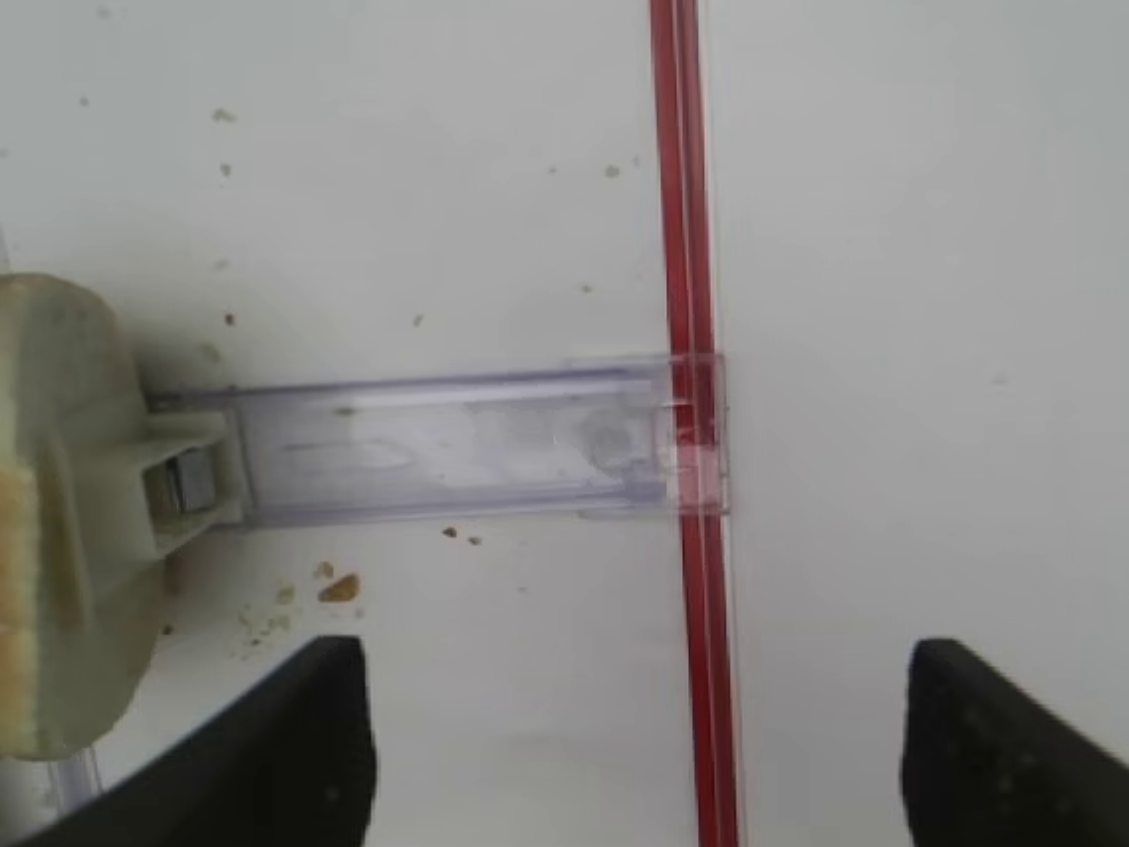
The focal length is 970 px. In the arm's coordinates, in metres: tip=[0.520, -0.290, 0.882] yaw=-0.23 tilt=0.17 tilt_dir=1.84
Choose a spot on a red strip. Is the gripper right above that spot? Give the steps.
Red strip: at (677, 34)
Spot straight below the gripper: (675, 473)
Gap right in the picture: about -0.001 m
Gap up in the picture: about 0.097 m
Picture right, in the arm's axes = (cos(yaw), sin(yaw)) = (cos(-0.23), sin(-0.23)) = (0.974, -0.228)
Picture up, in the arm's axes = (-sin(yaw), cos(yaw)) = (0.228, 0.974)
Move = gap right * picture right + gap up * picture up = -0.001 * (0.974, -0.228) + 0.097 * (0.228, 0.974) = (0.021, 0.095) m
New position = tip + move = (0.520, -0.290) + (0.021, 0.095) = (0.541, -0.195) m
Distance to move = sqrt(0.021^2 + 0.095^2) = 0.097 m
Lined up (within 0.02 m)? 0.097 >= 0.02, so no
